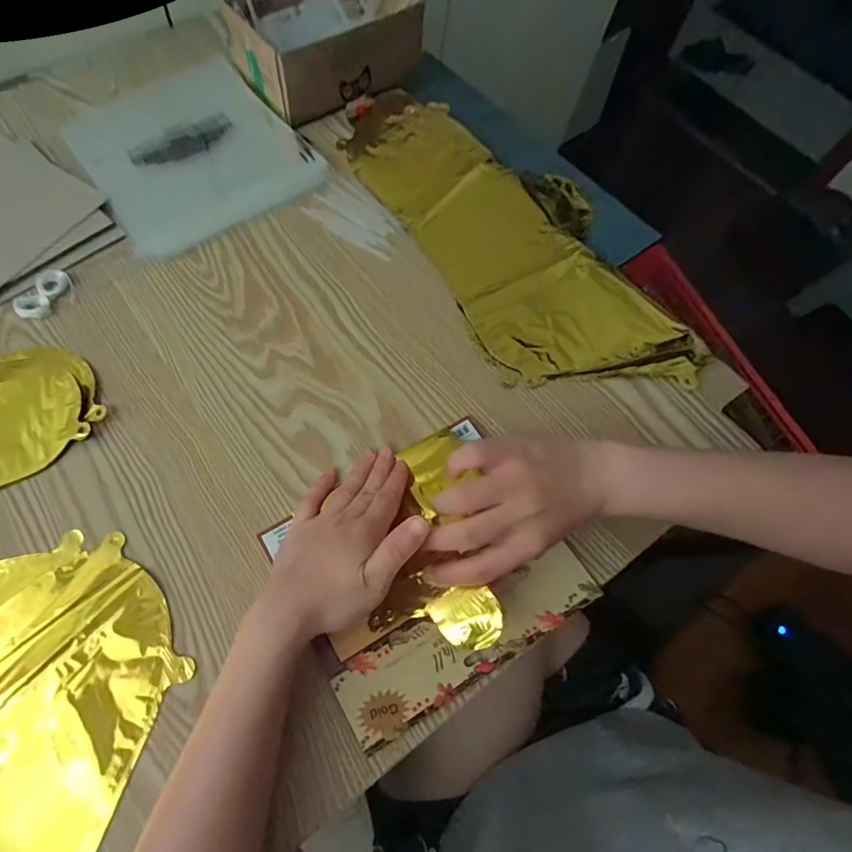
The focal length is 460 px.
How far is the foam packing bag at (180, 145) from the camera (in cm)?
49.5
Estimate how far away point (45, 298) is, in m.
0.414
